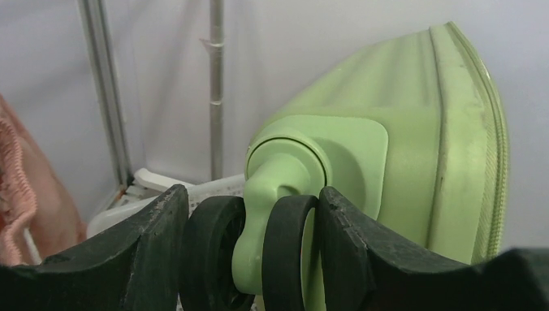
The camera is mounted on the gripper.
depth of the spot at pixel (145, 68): 61 centimeters
